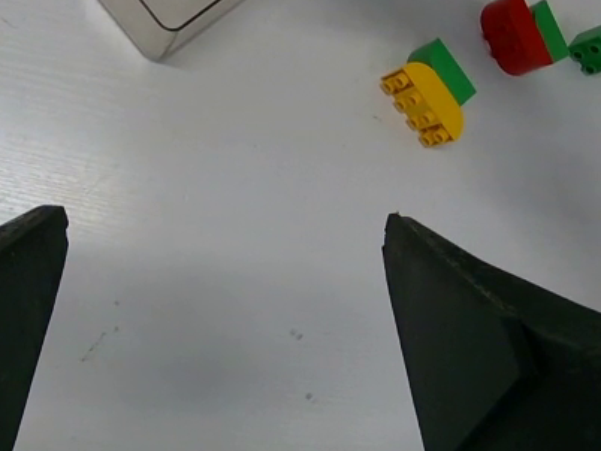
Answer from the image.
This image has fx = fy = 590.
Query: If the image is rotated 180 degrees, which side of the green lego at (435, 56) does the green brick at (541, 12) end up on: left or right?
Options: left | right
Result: left
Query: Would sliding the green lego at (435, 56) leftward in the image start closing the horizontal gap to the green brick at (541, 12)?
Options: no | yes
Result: no
